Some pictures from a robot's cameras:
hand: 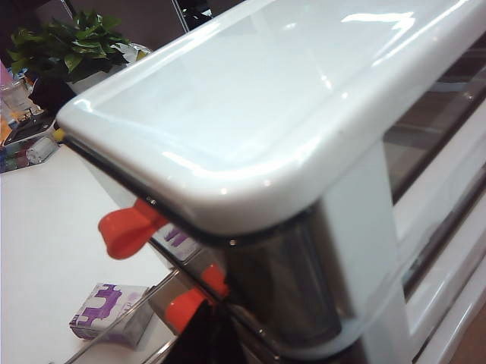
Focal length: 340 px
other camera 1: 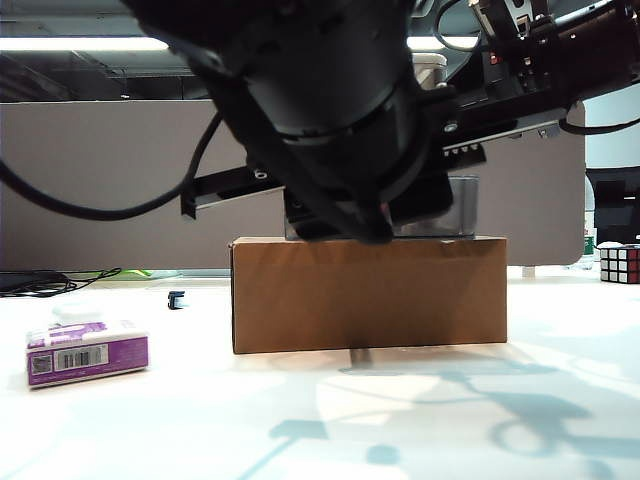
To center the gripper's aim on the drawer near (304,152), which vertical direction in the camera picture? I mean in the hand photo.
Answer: Up, in the image.
